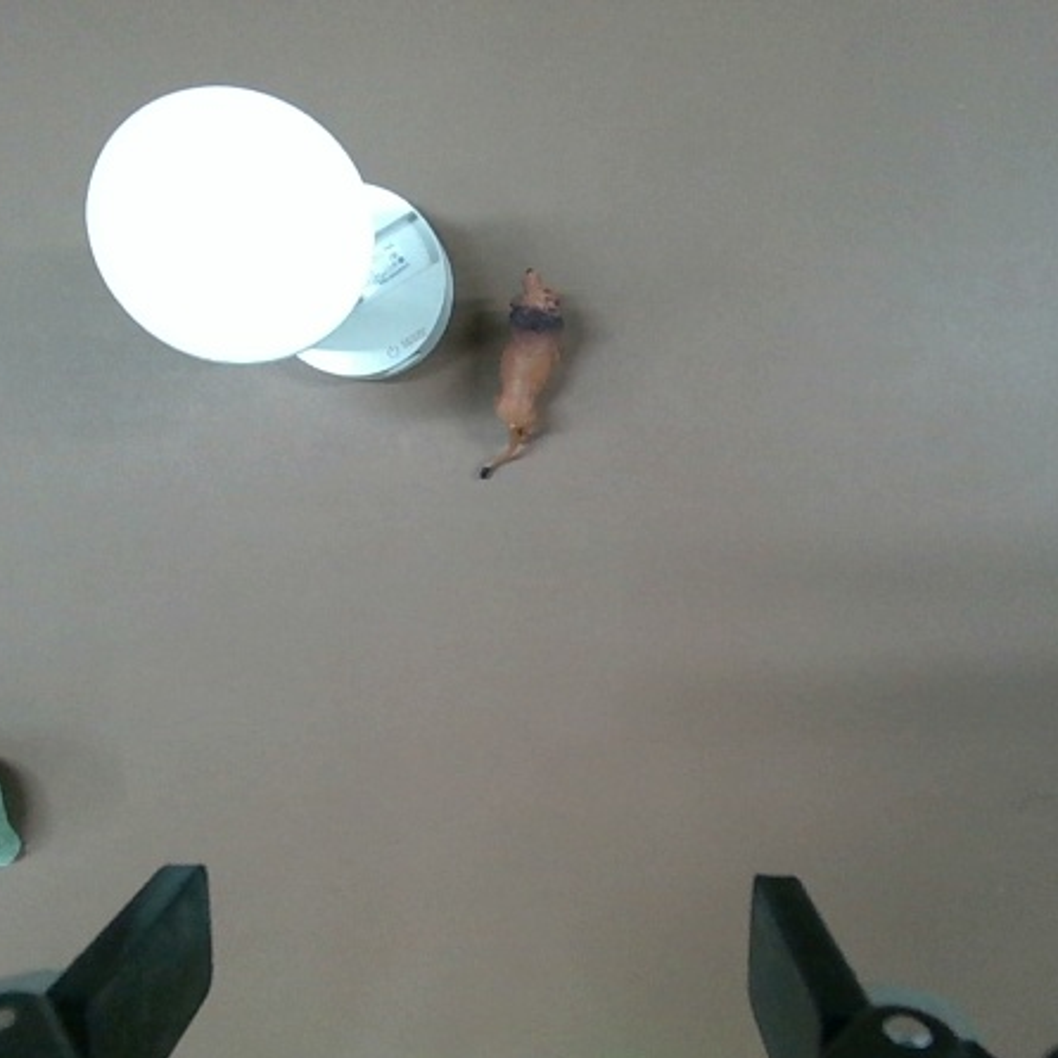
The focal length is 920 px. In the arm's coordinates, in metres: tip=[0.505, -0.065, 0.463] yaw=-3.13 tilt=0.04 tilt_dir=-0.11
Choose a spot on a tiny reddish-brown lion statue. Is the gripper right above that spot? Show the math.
Tiny reddish-brown lion statue: pixel (527, 361)
Spot straight below the gripper: (551, 612)
Gap right in the picture ≈ -0.009 m
Gap up in the picture ≈ 0.160 m
Picture right, in the arm's axes = (cos(yaw), sin(yaw)) = (cos(-3.13), sin(-3.13)) = (-1.000, -0.012)
Picture up, in the arm's axes = (-sin(yaw), cos(yaw)) = (0.012, -1.000)
Move = gap right * picture right + gap up * picture up = -0.009 * (-1.000, -0.012) + 0.160 * (0.012, -1.000) = (0.011, -0.160) m
New position = tip + move = (0.505, -0.065) + (0.011, -0.160) = (0.516, -0.225) m
Distance to move = sqrt(0.011^2 + (-0.160)^2) = 0.160 m
Lined up (within 0.02 m)? 0.160 >= 0.02, so no
